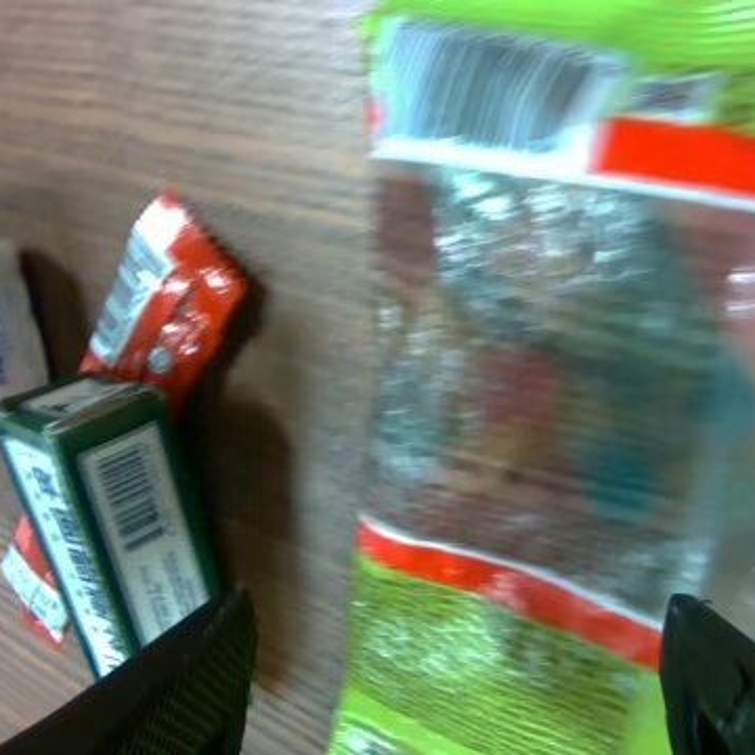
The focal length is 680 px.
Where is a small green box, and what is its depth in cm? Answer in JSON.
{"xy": [82, 433], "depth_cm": 13.7}
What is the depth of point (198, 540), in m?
0.160
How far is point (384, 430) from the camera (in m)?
0.140
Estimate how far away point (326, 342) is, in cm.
14.7
